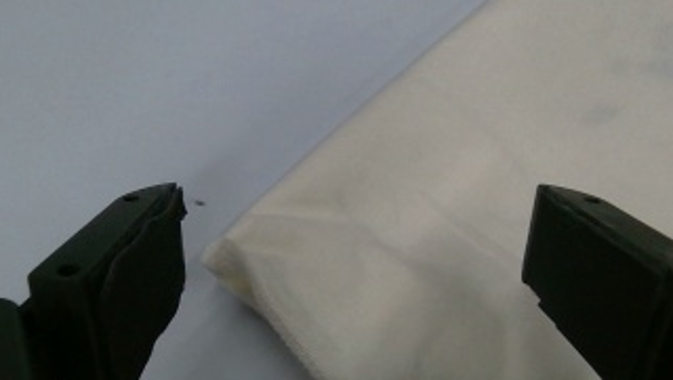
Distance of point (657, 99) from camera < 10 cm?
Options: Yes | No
No
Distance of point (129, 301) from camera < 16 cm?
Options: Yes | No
Yes
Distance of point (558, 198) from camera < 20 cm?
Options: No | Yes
Yes
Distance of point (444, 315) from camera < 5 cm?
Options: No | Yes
No
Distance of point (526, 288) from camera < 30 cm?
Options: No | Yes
Yes
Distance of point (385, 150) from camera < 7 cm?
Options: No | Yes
No
